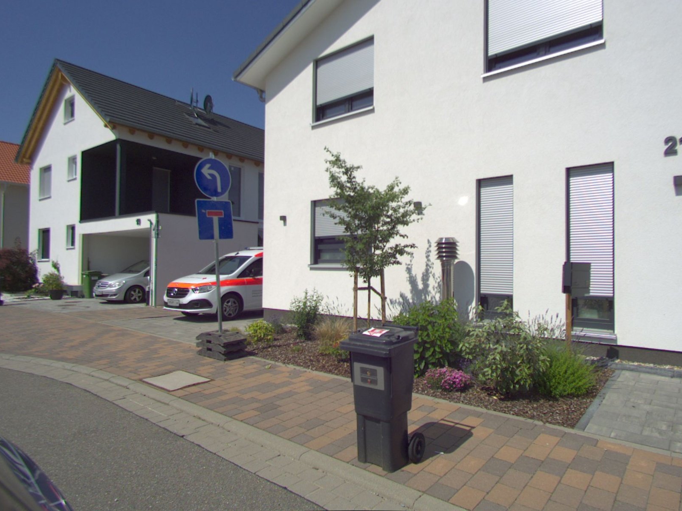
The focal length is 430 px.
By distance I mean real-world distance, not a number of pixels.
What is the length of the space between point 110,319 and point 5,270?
13.2 meters

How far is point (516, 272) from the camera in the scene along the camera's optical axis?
6191 millimetres

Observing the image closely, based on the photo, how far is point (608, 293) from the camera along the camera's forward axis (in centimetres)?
545

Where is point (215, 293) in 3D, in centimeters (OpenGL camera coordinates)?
(-289, -85, -1003)

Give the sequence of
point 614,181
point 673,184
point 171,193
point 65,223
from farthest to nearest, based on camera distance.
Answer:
point 171,193, point 65,223, point 614,181, point 673,184

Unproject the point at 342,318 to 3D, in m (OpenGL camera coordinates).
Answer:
(0.05, -1.23, -8.47)

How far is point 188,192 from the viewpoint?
20.8 m

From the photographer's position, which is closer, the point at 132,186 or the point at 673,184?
the point at 673,184

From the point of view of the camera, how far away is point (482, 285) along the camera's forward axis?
22.1 ft

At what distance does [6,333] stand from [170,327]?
306 centimetres

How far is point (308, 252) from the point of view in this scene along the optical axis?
9.19 meters

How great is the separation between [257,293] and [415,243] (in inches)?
229

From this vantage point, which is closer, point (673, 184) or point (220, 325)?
point (673, 184)

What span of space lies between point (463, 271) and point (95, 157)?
17484 millimetres

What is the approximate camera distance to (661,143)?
506 centimetres

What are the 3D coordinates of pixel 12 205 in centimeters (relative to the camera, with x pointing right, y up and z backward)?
(-1894, 279, -2553)

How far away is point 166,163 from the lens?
1961 centimetres

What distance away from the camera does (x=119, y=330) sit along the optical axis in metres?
9.14

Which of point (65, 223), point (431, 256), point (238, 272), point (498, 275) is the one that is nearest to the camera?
point (498, 275)

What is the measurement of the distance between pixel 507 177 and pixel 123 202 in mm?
14487

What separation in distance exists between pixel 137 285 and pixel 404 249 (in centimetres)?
1179

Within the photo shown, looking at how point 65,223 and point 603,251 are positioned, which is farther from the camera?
point 65,223

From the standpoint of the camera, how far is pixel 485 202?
670 centimetres
